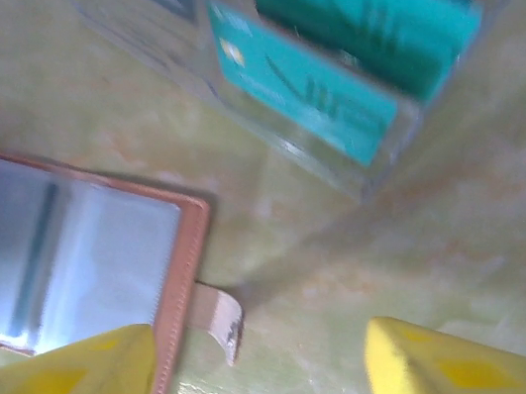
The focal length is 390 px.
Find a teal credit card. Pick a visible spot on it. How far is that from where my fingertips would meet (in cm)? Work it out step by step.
Where the fingertips would meet: at (259, 338), depth ≈ 9.3 cm
Teal credit card: at (299, 83), depth ≈ 15.6 cm
Ahead = object depth - fingertip depth = 15.6 - 9.3 = 6.3 cm
Right of the fingertips ≈ 1.7 cm
Down from the fingertips ≈ -7.9 cm
Total distance = √(ahead² + right² + down²) = √(6.3² + 1.7² + (-7.9)²) = 10.2 cm
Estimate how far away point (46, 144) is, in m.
0.225
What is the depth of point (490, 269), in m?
0.164
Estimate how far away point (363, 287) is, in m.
0.175
